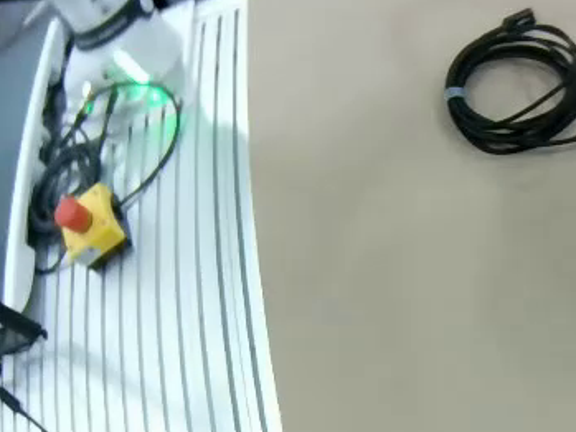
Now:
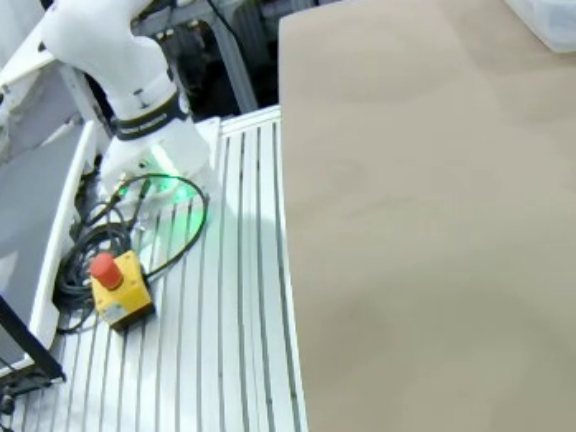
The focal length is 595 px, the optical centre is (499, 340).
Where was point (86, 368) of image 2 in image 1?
[68, 315]
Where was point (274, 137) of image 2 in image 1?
[246, 25]
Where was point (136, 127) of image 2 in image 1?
[94, 38]
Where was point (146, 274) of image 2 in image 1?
[118, 203]
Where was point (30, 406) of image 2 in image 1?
[18, 360]
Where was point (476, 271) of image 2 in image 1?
[470, 234]
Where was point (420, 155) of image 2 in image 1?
[407, 68]
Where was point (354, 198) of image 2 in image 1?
[328, 130]
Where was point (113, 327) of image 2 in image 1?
[90, 267]
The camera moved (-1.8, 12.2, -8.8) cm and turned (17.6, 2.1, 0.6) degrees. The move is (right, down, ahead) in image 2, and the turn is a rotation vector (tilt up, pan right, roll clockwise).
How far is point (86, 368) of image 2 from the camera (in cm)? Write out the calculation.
Same point in image 1: (68, 315)
Lens distortion: too large to triangulate
Estimated depth: about 67.9 cm
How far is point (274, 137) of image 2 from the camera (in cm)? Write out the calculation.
Same point in image 1: (246, 25)
Lens distortion: too large to triangulate
Estimated depth: about 95.1 cm
